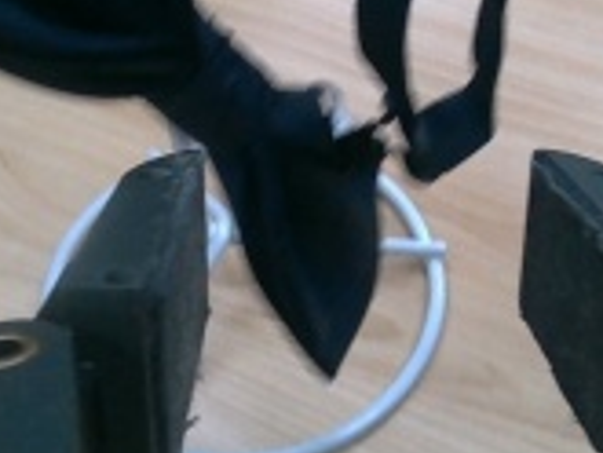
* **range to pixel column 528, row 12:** 0.37 metres
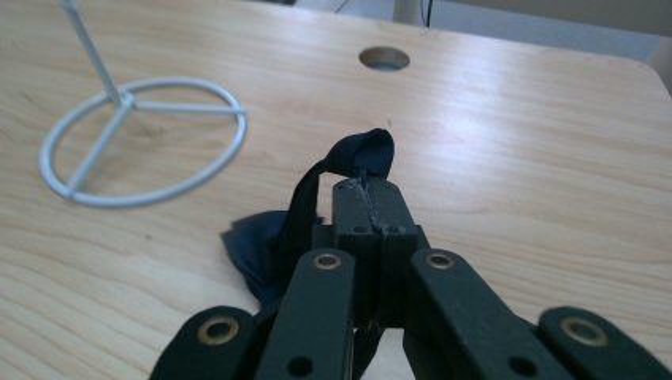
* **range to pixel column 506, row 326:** 0.05 metres
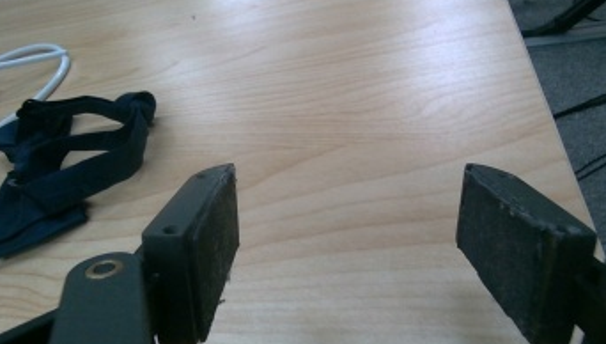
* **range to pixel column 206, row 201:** 0.08 metres
